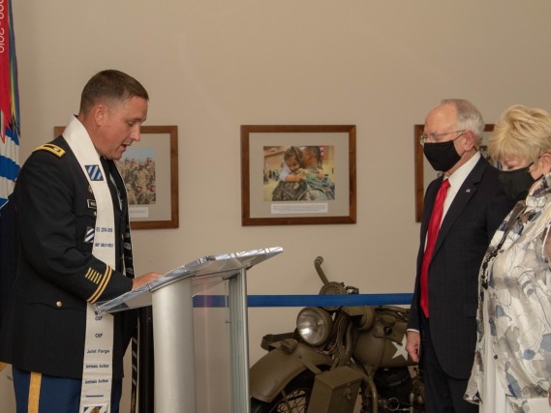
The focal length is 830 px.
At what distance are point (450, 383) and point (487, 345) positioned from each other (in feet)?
1.47

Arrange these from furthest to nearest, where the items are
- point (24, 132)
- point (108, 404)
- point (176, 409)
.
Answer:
1. point (24, 132)
2. point (108, 404)
3. point (176, 409)

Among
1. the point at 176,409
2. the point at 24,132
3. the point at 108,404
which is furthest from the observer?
the point at 24,132

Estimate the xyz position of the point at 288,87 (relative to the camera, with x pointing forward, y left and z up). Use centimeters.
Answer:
(532, -8, 77)

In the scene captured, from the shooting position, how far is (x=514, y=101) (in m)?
5.62

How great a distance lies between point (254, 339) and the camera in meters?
5.38

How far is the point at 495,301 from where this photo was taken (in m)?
2.81

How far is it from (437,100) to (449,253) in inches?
97.5

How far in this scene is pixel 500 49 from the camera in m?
5.62

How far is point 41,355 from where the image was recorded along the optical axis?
2.71 meters

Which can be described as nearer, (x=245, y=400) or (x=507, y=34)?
(x=245, y=400)

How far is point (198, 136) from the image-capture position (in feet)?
17.2

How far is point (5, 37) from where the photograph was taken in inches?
166

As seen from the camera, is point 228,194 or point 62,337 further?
point 228,194

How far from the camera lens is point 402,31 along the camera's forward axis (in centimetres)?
548

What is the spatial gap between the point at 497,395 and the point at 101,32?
342 centimetres

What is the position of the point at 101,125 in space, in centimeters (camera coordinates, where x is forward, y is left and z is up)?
(291, 61, 29)

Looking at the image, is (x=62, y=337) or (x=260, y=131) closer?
(x=62, y=337)

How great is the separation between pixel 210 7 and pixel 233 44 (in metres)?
0.28

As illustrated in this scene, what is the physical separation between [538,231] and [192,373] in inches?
50.6

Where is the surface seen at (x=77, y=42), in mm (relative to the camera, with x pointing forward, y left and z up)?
(5098, 1213, 1011)

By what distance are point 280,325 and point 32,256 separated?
2.94 m

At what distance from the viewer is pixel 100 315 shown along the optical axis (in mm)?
2738
